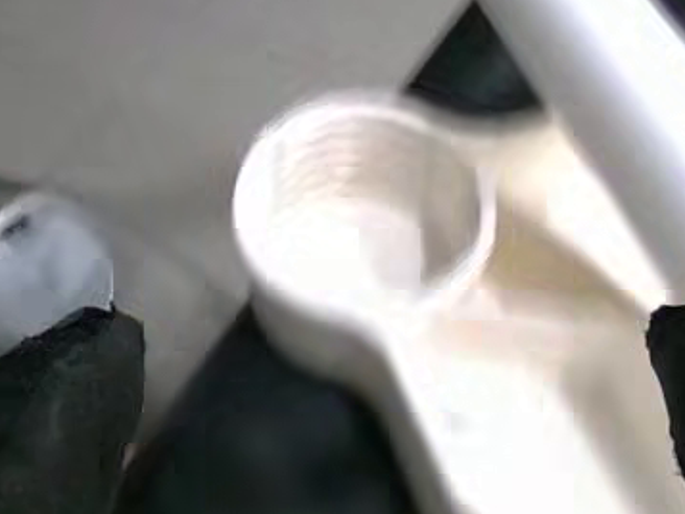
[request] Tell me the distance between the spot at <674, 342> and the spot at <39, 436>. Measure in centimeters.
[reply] About 8 centimeters.
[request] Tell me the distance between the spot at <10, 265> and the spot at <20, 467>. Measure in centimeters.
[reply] About 24 centimeters.
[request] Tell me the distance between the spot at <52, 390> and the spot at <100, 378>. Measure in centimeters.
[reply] About 1 centimeter.
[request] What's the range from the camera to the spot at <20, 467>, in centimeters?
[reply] About 7 centimeters.
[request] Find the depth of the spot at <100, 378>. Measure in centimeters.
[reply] About 9 centimeters.
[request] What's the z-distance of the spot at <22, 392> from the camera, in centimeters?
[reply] About 8 centimeters.
